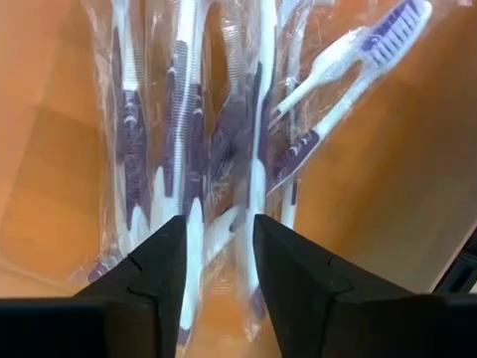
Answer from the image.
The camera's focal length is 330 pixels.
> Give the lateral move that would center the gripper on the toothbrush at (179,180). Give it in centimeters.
Left by 1.7 cm.
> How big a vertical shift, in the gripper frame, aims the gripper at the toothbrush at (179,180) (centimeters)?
Up by 1.1 cm.
